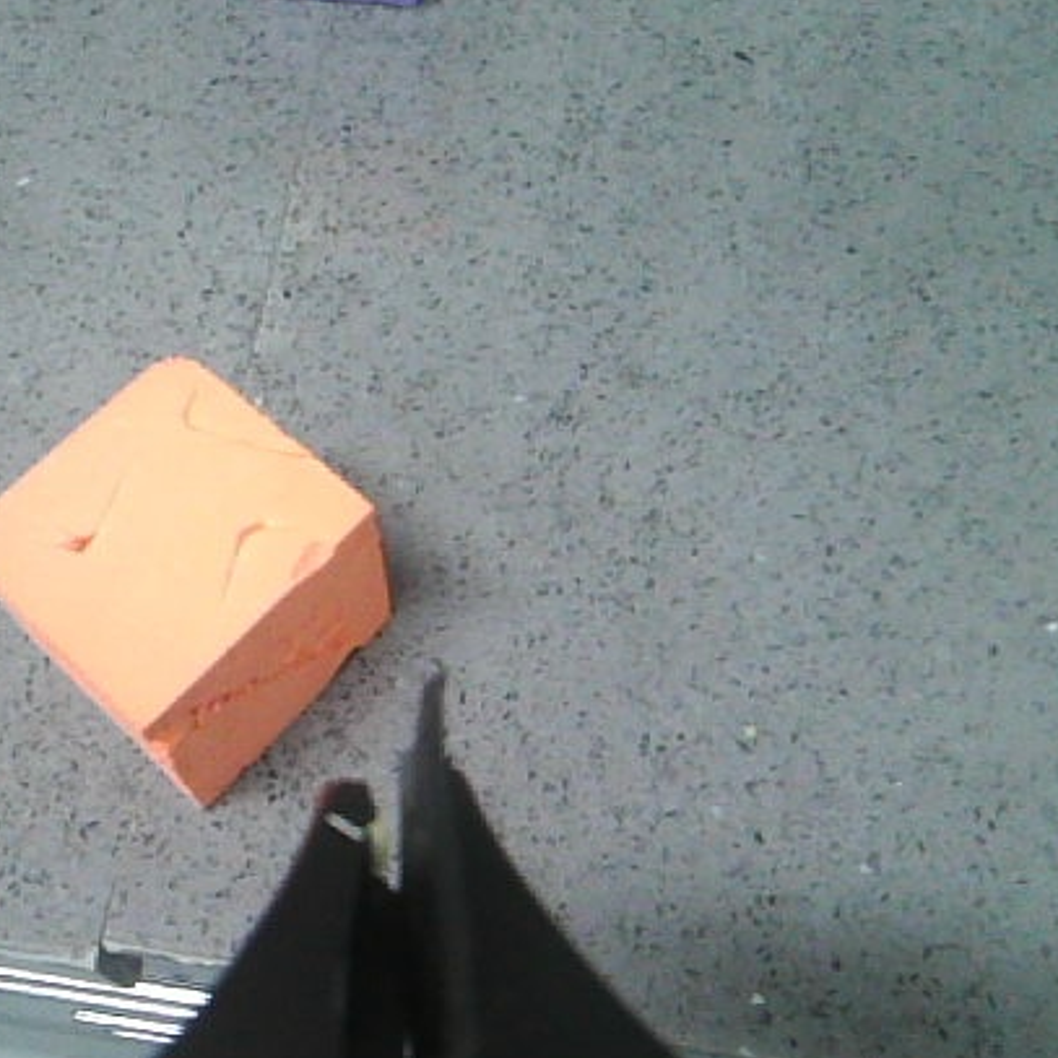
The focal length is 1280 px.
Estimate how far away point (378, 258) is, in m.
0.35
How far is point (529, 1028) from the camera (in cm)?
7.4
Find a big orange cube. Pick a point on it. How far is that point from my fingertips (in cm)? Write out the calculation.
Where the fingertips would meet: at (406, 877), depth ≈ 11.7 cm
Big orange cube: at (183, 554), depth ≈ 25.0 cm
Forward = object depth − fingertip depth = 25.0 − 11.7 = 13.3 cm
Right of the fingertips ≈ -4.0 cm
Down from the fingertips ≈ -2.6 cm
Distance = √(forward² + right² + down²) = √(13.3² + (-4.0)² + (-2.6)²) = 14.1 cm
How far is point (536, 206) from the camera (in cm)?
35.8
